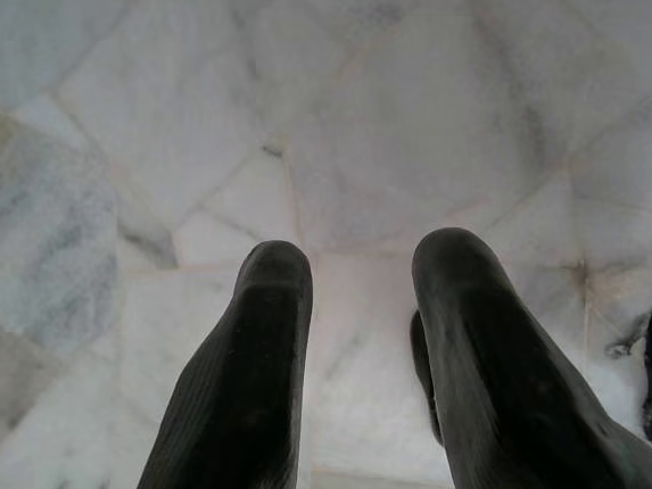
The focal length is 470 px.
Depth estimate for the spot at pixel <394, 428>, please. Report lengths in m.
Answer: 0.651 m
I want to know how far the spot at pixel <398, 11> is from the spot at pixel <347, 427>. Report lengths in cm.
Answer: 59.5 cm
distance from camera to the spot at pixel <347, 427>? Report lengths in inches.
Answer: 26.1 in
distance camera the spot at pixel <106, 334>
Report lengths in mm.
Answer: 723 mm
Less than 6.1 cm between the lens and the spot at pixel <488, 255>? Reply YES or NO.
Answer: NO
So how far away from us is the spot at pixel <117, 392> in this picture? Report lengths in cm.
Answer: 72.1 cm
